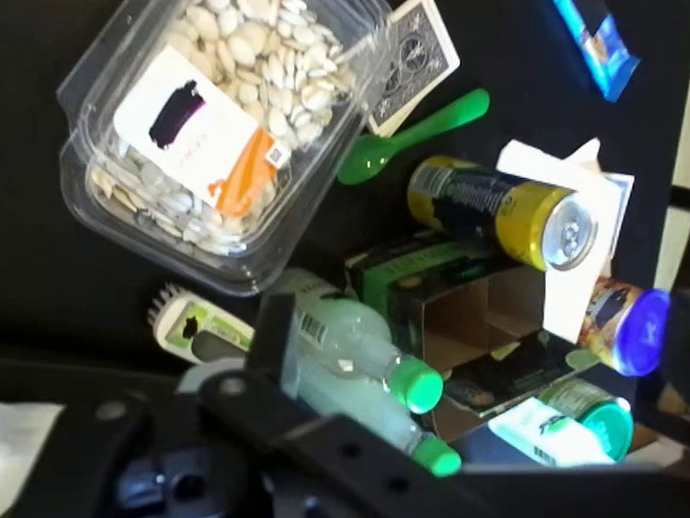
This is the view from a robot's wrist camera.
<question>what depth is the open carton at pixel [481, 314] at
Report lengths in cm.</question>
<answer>around 49.4cm</answer>
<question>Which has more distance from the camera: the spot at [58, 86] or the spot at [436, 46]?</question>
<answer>the spot at [436, 46]</answer>
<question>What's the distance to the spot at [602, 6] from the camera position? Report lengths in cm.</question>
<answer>around 60.0cm</answer>
